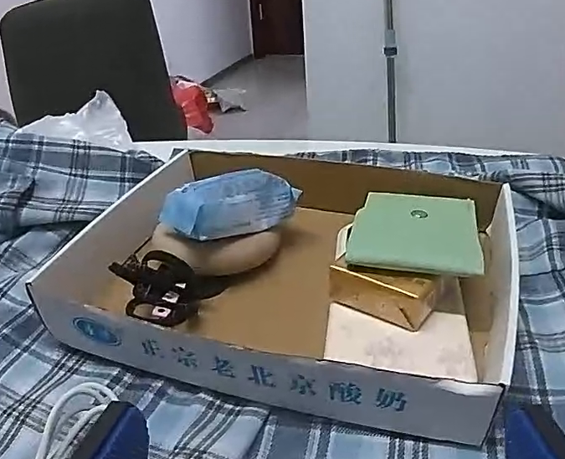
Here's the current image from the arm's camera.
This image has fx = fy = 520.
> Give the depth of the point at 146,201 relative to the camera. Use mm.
348 mm
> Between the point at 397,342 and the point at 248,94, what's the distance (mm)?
3217 mm
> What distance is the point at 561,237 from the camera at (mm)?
306 mm
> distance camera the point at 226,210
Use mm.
292 mm
